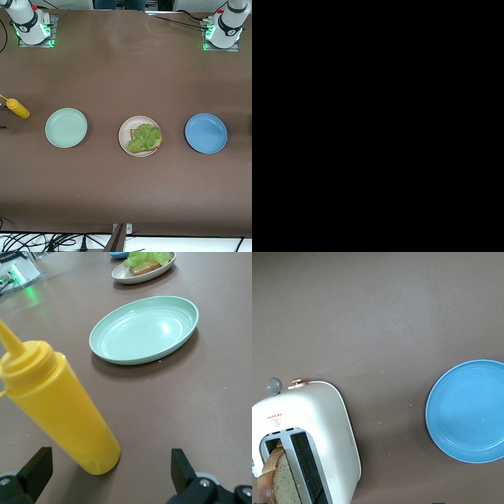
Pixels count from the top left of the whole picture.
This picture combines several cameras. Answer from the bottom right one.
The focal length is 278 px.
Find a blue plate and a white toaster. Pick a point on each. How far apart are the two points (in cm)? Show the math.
Blue plate: pixel (479, 410), depth: about 53.3 cm
White toaster: pixel (330, 444), depth: about 41.9 cm
Gap across the image: about 27.7 cm
Depth gap = 53.3 - 41.9 = 11.4 cm
Straight-line distance = sqrt(gap across the image^2 + depth gap^2) = sqrt(27.7^2 + 11.4^2) = 30.0 cm
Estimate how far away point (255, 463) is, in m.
0.425
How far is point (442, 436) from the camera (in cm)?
54.5
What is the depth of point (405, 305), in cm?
51.4
